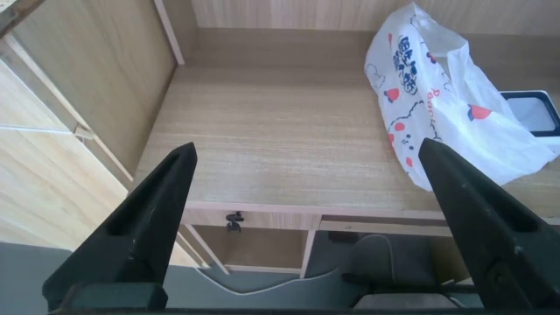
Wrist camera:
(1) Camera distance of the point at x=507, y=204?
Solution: Roughly 0.088 meters.
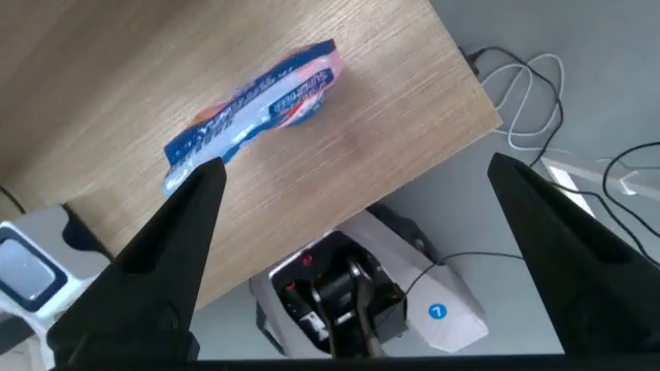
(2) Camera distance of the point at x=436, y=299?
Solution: Roughly 0.945 meters.
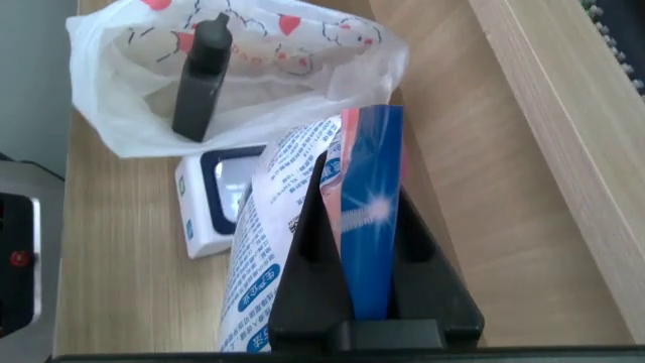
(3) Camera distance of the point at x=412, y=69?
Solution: Roughly 0.449 meters.
